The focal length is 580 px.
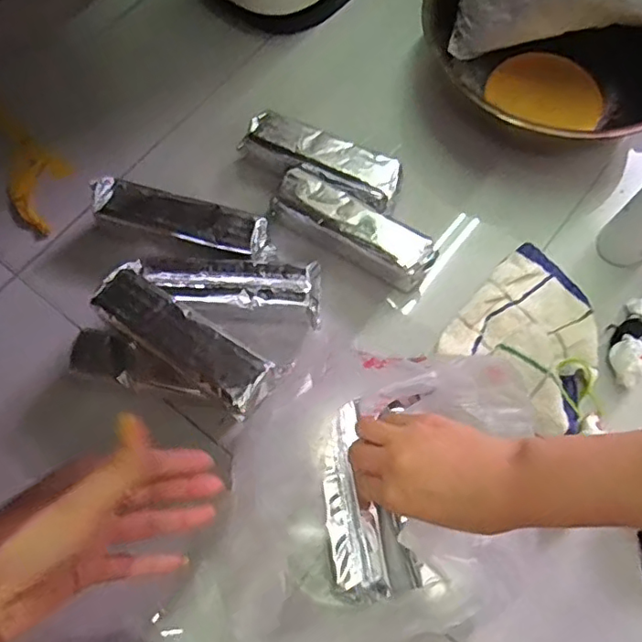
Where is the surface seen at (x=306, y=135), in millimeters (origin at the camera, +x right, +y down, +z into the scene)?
(-14, -187, 588)

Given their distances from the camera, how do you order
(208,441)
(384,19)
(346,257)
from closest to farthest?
1. (208,441)
2. (346,257)
3. (384,19)

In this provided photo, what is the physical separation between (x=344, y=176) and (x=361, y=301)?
126mm

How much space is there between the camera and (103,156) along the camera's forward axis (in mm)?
631

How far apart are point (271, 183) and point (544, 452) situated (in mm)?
403

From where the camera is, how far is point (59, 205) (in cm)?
60.0

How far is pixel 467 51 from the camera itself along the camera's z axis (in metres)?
0.659

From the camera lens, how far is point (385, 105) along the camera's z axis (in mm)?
698

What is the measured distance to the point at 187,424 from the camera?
53.3 cm

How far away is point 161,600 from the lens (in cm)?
47.8

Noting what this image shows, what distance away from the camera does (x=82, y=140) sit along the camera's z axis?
62.3cm

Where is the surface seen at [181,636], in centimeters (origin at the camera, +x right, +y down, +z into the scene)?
(-11.3, 25.4, 47.0)

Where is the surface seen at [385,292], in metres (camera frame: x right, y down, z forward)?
(0.066, -0.029, 0.595)

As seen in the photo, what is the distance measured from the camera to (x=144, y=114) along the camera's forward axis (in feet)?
2.132

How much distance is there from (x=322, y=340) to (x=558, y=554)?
28.1 centimetres

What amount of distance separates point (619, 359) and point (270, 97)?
475 mm

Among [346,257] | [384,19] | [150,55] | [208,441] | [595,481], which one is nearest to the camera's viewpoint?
[595,481]

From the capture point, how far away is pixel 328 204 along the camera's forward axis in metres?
0.562

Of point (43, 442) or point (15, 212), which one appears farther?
point (15, 212)

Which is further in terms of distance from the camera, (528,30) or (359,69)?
(359,69)

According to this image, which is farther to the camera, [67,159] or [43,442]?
[67,159]

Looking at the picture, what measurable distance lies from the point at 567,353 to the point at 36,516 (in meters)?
0.458

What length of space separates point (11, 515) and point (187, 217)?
34.2cm
